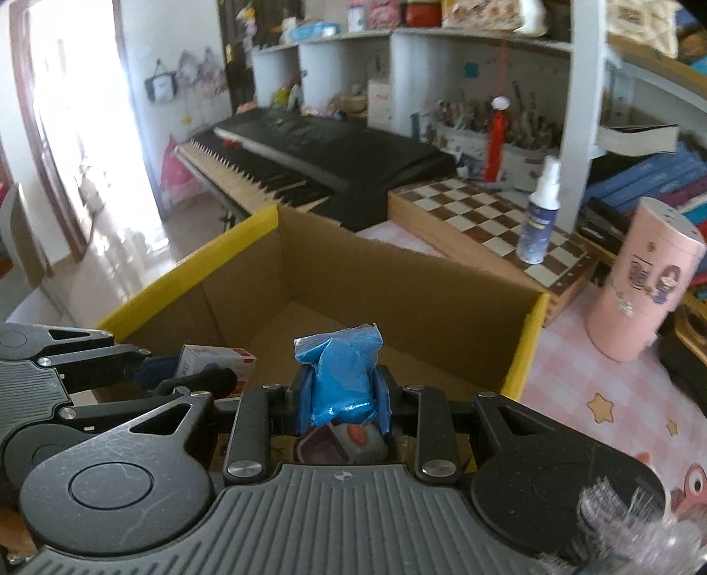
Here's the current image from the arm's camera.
If I'm looking through this camera, how far away is the crumpled blue plastic packet seen at (x=340, y=376)? Use millimetres. Return JSON. -> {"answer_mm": 127}
Given the spot at (x=344, y=325) and the spot at (x=492, y=195), return the one closer to the camera. Return JSON. -> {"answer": "spot at (x=344, y=325)"}
how far the spot at (x=160, y=234) from the spot at (x=492, y=195)
Use millimetres. Return JSON. -> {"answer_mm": 2257}
Along the viewing direction, how far away is the spot at (x=160, y=234)? Use millimetres. Return JSON. -> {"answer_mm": 2088}
The spot at (x=613, y=354) is how far from the camera? Use millimetres. Return JSON. -> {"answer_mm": 259}
